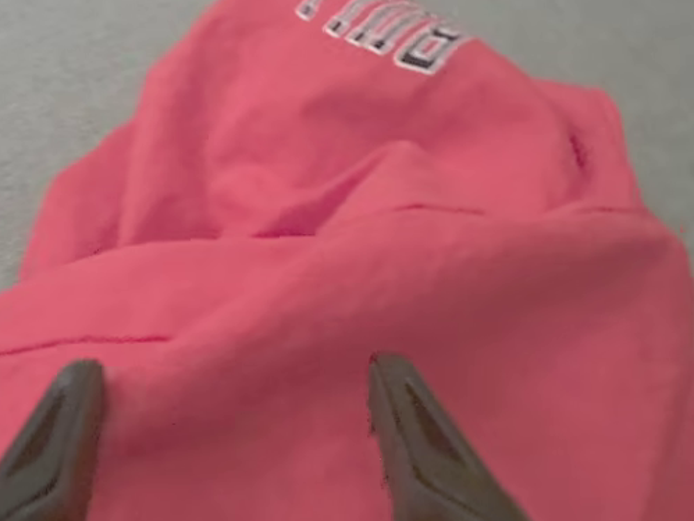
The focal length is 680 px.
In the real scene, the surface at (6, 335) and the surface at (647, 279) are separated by 4.7 inches, point to point.
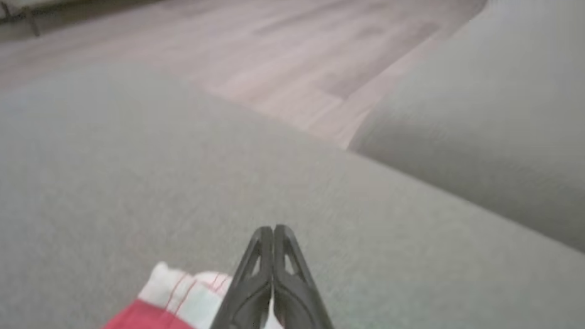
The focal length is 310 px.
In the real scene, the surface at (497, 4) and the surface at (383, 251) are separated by 40.9 inches, point to point.
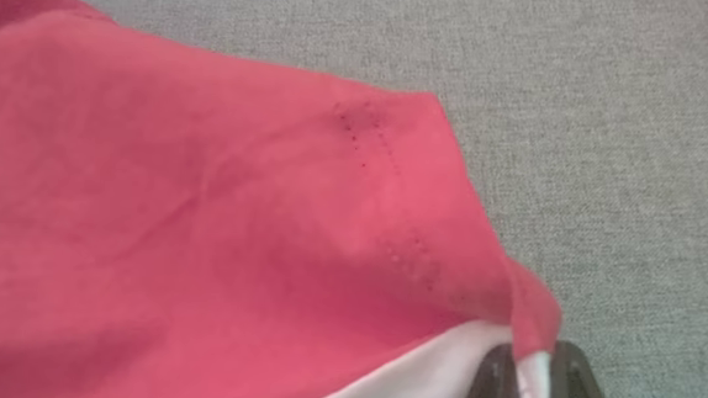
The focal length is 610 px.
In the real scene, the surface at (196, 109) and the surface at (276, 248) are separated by 1.5 inches, point to point.
